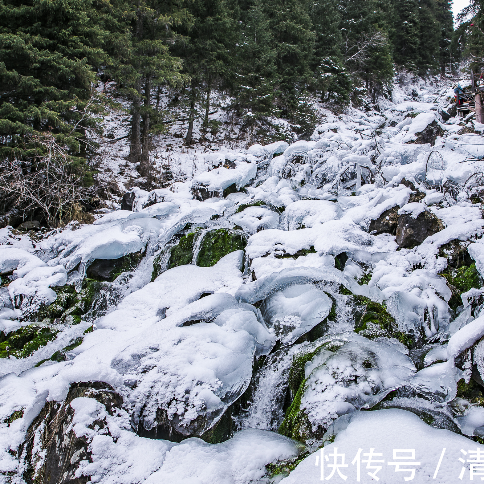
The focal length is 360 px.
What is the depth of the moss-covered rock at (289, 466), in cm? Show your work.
Opposite edges: (266, 468), (309, 453)
True size ~ 36.5 cm
Apparent size = sqrt((309 - 266)**2 + (468 - 453)**2) = 46 px
Depth = focal length * true size / apparent size = 360 * 36.5 / 46 = 285.7 cm
